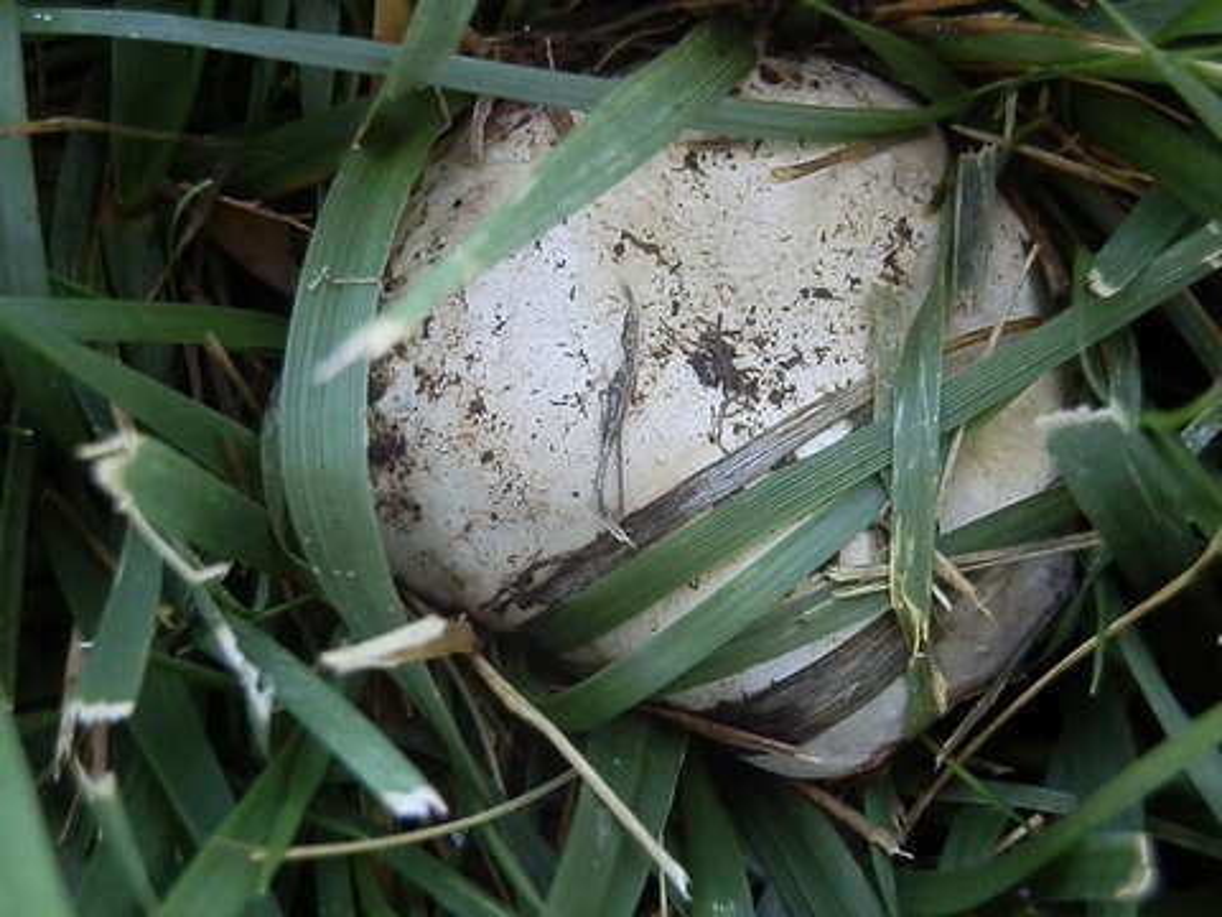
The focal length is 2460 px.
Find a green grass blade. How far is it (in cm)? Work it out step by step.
Position in the image: (574, 177)
Edges: (319, 375), (742, 34)
Span in the image = sqrt((742 - 319)^2 + (375 - 34)^2) = 543 px
Physical span: about 5.6 cm
Depth = focal length * physical span / span in the image = 2460 * 5.6 / 543 = 25.4 cm
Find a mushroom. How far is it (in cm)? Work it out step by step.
Position in the image: (691, 396)
Edges: (390, 284), (1067, 569)
Span in the image = sqrt((1067 - 390)^2 + (569 - 284)^2) = 735 px
Physical span: about 8.1 cm
Depth = focal length * physical span / span in the image = 2460 * 8.1 / 735 = 27.1 cm
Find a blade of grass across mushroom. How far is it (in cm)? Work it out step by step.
Position in the image: (344, 434)
Edges: (413, 21), (528, 900)
Span in the image = sqrt((528 - 413)^2 + (900 - 21)^2) = 886 px
Physical span: about 9.3 cm
Depth = focal length * physical span / span in the image = 2460 * 9.3 / 886 = 25.8 cm
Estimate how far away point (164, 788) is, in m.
0.265
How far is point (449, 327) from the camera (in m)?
0.267
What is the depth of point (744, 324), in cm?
27.0
